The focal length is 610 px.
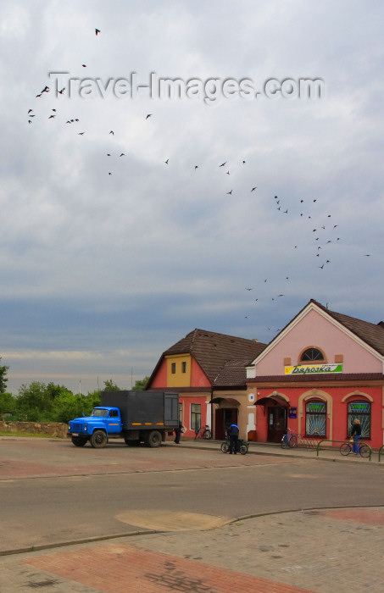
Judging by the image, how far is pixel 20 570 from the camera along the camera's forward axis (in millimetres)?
7445

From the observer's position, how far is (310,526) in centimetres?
1090

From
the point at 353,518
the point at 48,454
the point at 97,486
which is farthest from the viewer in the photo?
the point at 48,454

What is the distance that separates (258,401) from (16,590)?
31163 millimetres

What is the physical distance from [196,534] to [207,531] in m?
0.38

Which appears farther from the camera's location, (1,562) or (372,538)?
(372,538)

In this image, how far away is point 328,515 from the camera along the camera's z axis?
12.2 meters

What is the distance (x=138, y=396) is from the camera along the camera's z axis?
3384cm

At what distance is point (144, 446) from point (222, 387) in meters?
8.91

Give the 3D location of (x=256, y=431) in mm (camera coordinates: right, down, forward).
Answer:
(4082, 8566, 38781)

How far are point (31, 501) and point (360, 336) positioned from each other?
25107 mm

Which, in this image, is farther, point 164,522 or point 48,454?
point 48,454

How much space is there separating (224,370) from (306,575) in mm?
36812

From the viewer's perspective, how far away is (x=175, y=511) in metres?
12.2

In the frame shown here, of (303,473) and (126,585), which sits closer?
(126,585)

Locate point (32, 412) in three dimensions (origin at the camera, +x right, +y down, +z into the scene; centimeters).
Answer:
(-1574, 1151, 6044)

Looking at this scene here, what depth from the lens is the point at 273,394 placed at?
37.9 m

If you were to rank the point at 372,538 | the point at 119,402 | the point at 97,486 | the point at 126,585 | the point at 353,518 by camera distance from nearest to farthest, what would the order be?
the point at 126,585
the point at 372,538
the point at 353,518
the point at 97,486
the point at 119,402

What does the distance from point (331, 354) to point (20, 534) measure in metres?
28.4

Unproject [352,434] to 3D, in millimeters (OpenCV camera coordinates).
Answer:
(7877, 6772, 30094)

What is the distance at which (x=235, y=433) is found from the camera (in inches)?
1164

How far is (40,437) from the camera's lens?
38.8 metres

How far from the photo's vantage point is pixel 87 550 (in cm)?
862
